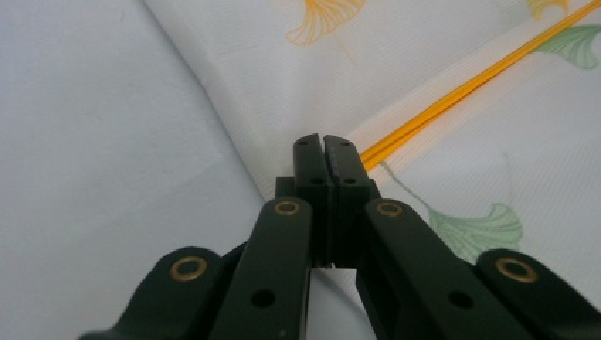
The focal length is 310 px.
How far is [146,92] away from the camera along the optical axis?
0.380ft

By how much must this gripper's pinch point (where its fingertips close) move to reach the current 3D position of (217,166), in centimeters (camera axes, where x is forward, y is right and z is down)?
(0.6, -3.5, 0.3)

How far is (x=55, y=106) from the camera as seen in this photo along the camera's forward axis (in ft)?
0.35

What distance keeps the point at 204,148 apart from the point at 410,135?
0.08 metres

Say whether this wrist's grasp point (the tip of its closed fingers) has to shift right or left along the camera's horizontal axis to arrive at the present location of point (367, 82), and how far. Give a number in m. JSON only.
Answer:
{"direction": "right", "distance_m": 0.026}

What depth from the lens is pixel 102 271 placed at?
98mm

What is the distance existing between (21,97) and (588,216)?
23.4cm

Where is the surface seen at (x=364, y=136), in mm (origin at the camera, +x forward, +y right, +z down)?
(129, 27, -14)

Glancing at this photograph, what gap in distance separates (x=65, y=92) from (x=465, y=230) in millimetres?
161

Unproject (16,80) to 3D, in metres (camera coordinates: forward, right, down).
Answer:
(0.109, -0.101, -0.032)

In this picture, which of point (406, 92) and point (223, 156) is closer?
point (223, 156)

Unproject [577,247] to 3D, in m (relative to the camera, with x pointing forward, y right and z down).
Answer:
(0.133, 0.121, 0.034)

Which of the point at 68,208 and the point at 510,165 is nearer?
the point at 68,208

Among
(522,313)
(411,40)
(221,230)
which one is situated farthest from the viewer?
(411,40)

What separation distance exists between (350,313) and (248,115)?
82 millimetres

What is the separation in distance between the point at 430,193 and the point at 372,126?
0.119 feet

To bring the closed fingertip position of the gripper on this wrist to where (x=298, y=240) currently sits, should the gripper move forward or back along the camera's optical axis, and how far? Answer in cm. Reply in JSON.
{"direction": "back", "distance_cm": 4.5}

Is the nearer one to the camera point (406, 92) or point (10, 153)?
point (10, 153)

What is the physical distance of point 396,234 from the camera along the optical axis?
0.06 m

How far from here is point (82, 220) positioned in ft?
0.33

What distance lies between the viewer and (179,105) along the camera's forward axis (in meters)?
0.12

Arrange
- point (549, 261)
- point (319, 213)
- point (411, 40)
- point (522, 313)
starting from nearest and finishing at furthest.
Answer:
point (522, 313), point (319, 213), point (549, 261), point (411, 40)

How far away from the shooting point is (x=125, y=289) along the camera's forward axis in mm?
98

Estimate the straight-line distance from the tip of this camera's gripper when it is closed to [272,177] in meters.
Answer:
0.02

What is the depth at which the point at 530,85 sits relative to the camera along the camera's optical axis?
154 millimetres

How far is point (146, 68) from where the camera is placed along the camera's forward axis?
119mm

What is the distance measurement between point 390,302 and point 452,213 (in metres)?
0.07
